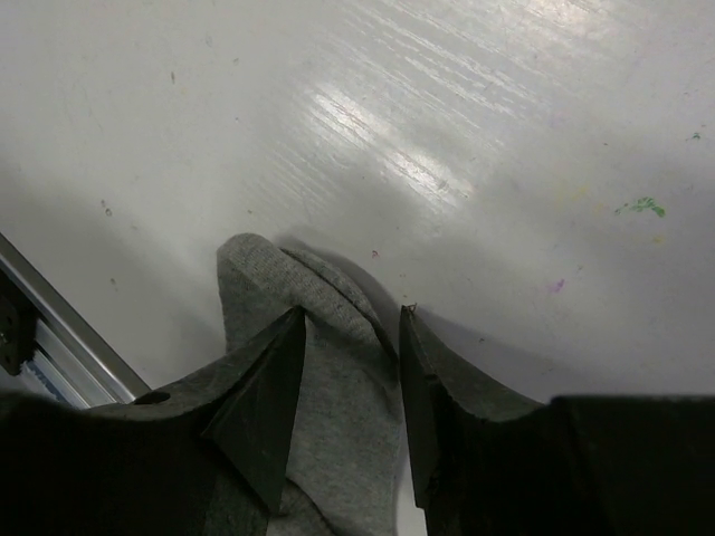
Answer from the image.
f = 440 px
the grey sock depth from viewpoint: 6.6 in.
